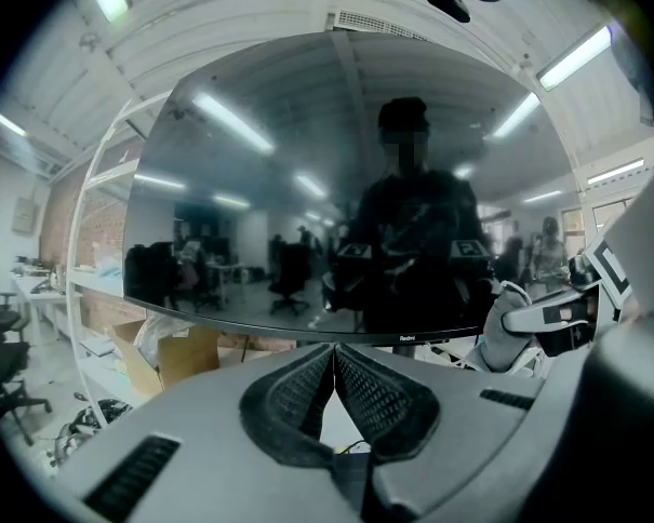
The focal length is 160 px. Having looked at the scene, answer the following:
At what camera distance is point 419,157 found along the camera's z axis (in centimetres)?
20.0

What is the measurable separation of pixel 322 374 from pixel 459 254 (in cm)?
25.1

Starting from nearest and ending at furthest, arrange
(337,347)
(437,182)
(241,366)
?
(241,366) < (337,347) < (437,182)

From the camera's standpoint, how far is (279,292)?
0.232m

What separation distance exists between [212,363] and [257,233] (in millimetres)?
778

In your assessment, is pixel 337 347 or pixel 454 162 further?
pixel 454 162

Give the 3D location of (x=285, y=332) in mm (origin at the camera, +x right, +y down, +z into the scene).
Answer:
(-60, 104, 225)

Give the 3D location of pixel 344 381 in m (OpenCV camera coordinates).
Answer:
(0.011, 0.079, 0.093)

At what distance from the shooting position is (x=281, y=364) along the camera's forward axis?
77mm

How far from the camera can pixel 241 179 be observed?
0.258m

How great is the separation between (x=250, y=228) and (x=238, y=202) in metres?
0.056

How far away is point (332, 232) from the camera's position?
0.224 m

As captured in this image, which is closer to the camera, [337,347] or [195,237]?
[337,347]

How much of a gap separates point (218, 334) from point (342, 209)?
0.876 metres

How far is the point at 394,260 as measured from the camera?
0.231 metres

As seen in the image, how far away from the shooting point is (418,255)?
0.215 meters

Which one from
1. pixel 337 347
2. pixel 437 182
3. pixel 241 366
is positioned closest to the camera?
pixel 241 366

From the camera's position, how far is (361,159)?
0.730 ft

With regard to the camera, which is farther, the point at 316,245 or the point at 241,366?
the point at 316,245

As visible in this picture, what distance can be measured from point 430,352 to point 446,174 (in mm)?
1190

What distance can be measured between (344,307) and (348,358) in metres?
0.132

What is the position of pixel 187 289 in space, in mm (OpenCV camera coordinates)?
(-262, 52, 253)

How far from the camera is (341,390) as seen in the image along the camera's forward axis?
95mm
